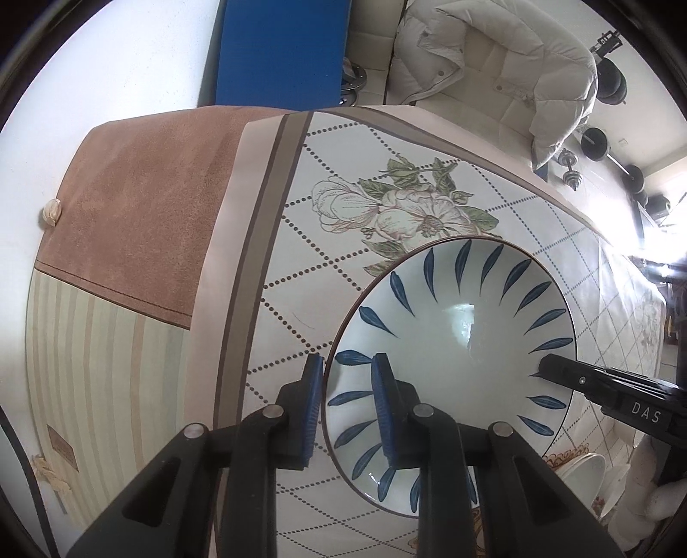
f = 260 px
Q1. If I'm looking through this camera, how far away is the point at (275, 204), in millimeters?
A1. 202 mm

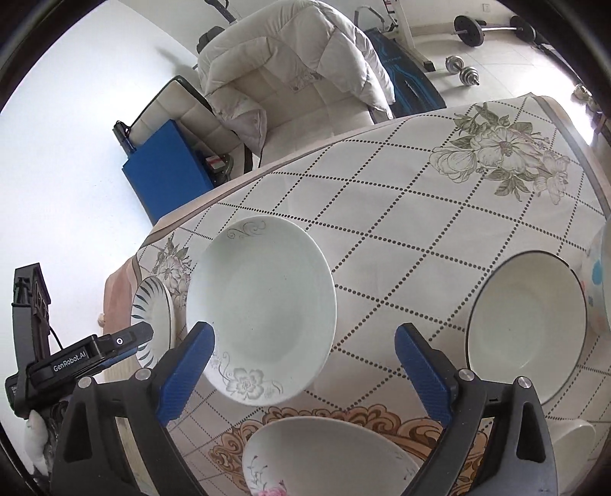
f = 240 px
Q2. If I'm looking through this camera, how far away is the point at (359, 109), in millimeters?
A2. 631 mm

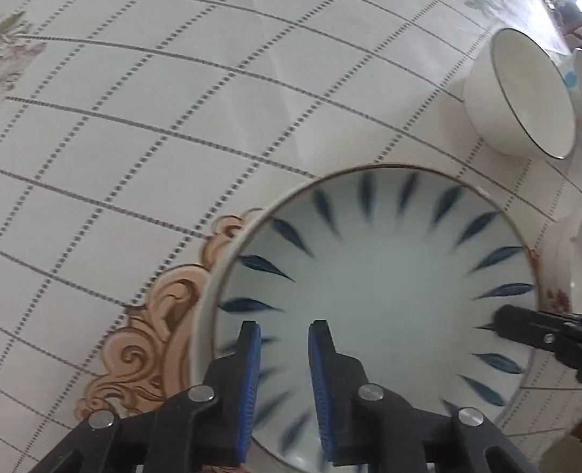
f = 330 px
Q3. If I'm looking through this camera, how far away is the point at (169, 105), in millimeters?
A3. 196 mm

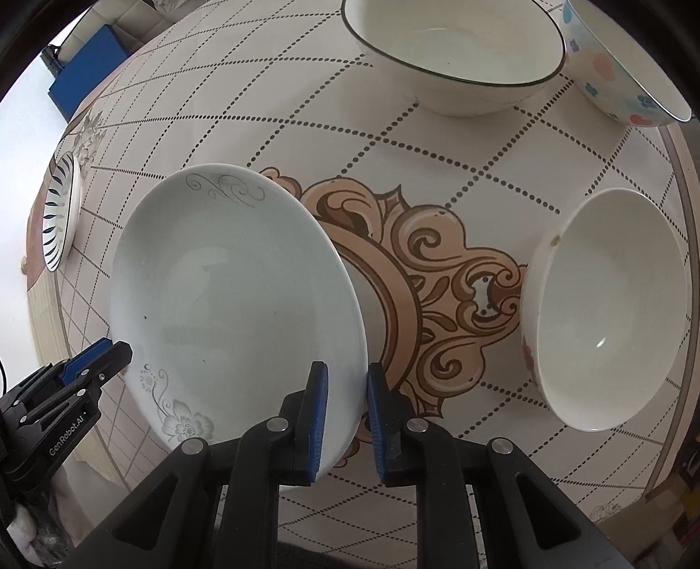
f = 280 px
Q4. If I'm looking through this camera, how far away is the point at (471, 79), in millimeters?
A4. 81 mm

